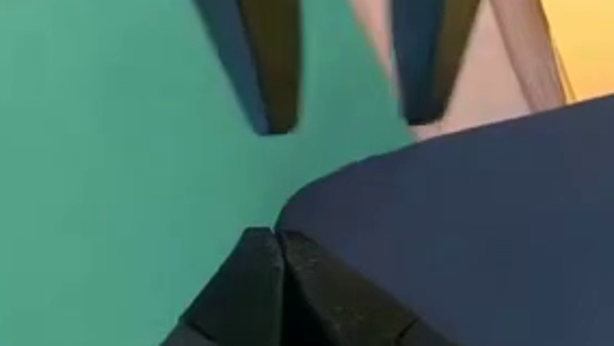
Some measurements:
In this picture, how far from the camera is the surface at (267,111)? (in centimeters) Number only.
13.8
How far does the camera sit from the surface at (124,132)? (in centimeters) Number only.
31.3
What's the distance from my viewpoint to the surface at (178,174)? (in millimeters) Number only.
303
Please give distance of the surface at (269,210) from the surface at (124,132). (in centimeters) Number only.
7.8
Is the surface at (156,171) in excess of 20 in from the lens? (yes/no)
no
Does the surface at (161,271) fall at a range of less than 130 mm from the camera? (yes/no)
no
